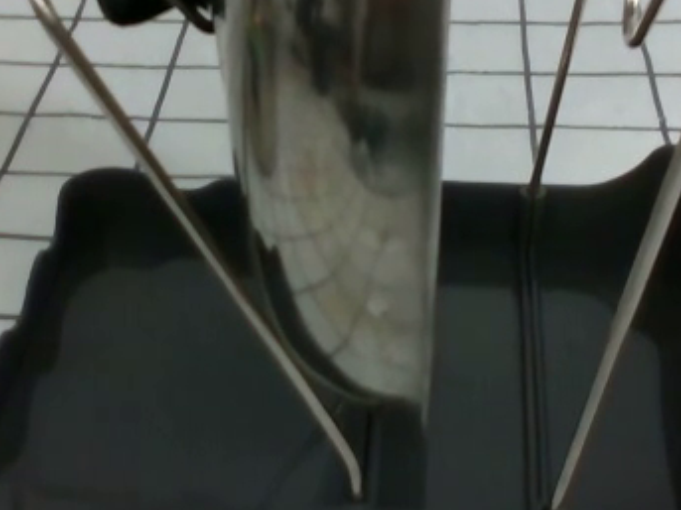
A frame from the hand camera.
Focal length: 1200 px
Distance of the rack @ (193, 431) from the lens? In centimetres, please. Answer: 34.9cm.
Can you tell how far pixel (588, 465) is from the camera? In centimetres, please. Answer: 33.0cm.
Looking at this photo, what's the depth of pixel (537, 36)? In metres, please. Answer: 0.528m.
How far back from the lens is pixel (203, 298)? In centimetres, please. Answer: 39.6cm.
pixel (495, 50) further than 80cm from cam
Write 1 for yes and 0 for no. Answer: 0
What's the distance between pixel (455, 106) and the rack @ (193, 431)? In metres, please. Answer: 0.200m.
